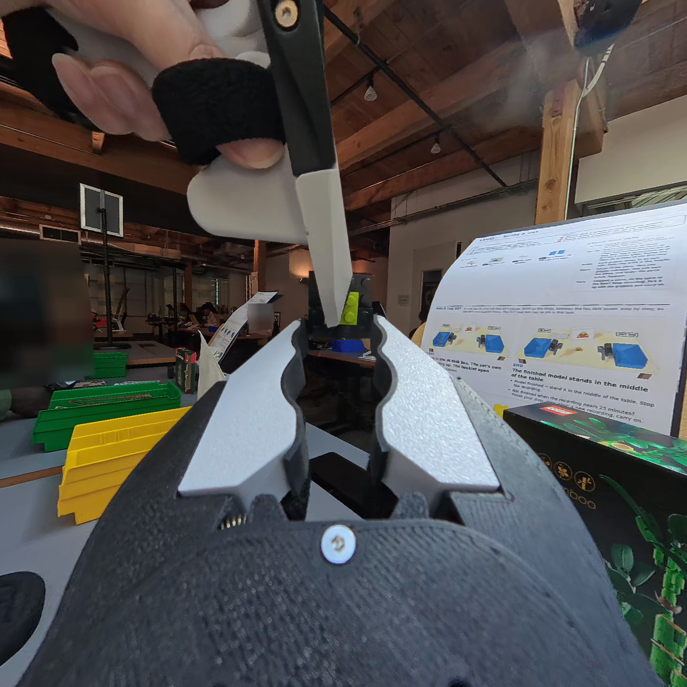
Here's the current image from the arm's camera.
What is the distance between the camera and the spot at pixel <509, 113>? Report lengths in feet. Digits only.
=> 10.6
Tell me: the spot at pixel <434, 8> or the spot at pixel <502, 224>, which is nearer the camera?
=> spot at pixel <434, 8>
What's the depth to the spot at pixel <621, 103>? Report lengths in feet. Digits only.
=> 9.3
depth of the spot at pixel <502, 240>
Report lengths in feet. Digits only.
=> 1.7
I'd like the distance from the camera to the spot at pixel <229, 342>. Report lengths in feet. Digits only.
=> 3.8
